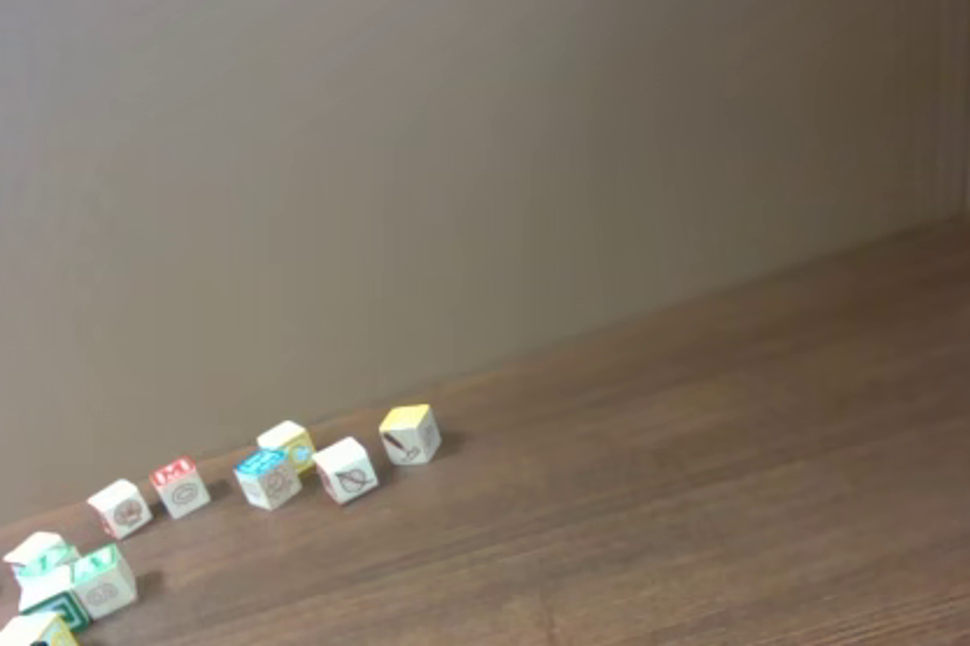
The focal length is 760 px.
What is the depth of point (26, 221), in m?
0.552
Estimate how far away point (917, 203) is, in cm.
61.5
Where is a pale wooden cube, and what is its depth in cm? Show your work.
Pixel: (347, 475)
Edge pixels: (333, 445), (359, 497)
Apparent size = √((359 - 333)² + (497 - 445)²) = 58 px
Real size ≈ 3.9 cm
Depth = focal length · real size / apparent size = 760 · 3.9 / 58 = 51.1 cm
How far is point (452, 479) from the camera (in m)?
0.495
